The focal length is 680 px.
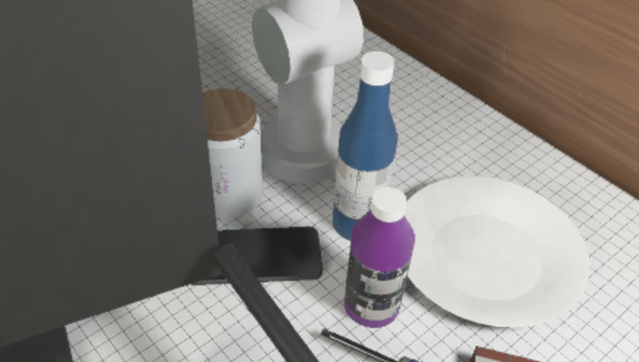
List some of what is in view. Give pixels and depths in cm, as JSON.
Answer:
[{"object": "plate", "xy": [495, 252], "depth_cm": 77.3}, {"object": "bottle", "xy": [379, 261], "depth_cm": 62.1}, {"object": "jar", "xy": [233, 152], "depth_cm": 71.5}]

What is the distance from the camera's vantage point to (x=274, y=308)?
0.56 metres

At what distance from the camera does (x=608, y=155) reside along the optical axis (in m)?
0.87

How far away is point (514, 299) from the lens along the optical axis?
729 mm

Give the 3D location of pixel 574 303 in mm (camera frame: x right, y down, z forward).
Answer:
(259, 125, 706)

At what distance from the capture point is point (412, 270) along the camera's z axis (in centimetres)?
73.2

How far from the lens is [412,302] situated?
2.383ft

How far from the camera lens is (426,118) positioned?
93.4cm

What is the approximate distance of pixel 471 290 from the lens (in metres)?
0.73

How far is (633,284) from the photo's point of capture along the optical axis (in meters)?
0.76

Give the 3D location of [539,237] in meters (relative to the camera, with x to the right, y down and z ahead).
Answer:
(0.249, 0.065, 0.786)
